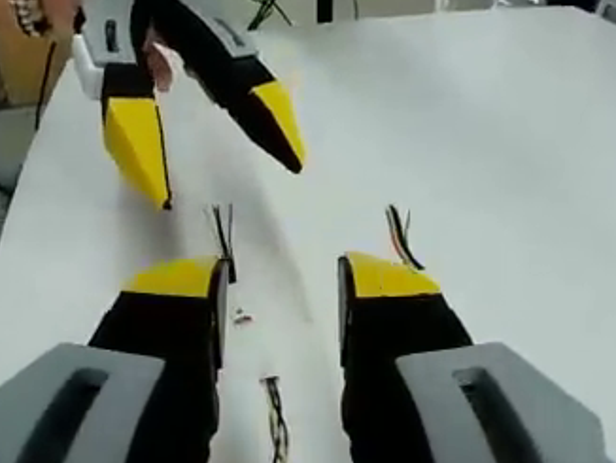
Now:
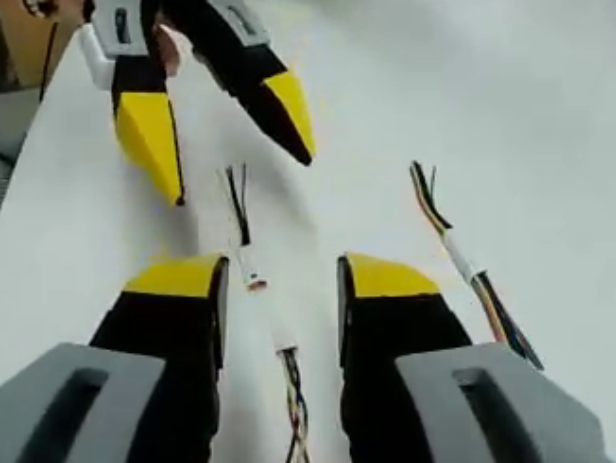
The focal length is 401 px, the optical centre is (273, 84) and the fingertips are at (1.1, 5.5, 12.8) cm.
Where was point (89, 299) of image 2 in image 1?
[84, 319]
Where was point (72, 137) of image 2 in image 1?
[67, 163]
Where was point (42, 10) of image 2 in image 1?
[37, 29]
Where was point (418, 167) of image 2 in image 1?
[394, 210]
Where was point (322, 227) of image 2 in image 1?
[303, 265]
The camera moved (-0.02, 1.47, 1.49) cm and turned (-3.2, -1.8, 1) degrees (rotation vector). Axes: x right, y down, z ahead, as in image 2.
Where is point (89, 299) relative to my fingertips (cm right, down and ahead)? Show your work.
Match in image 1: (84, 319)
Lens distortion: too large to triangulate
Depth by eye ≈ 17.6 cm
Right of the camera ≈ -9.9 cm
Down from the camera ≈ 11.5 cm
Offset = (right, down, depth) - fingertips = (-9.9, 11.5, 17.6) - (1.1, 5.5, 12.8) = (-11.0, 6.0, 4.8) cm
Between the fingers? no
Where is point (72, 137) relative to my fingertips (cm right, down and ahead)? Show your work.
Match in image 1: (67, 163)
Lens distortion: too large to triangulate
Depth by eye ≈ 31.1 cm
Right of the camera ≈ -17.3 cm
Down from the camera ≈ 4.5 cm
Offset = (right, down, depth) - fingertips = (-17.3, 4.5, 31.1) - (1.1, 5.5, 12.8) = (-18.4, -1.0, 18.3) cm
Between the fingers? no
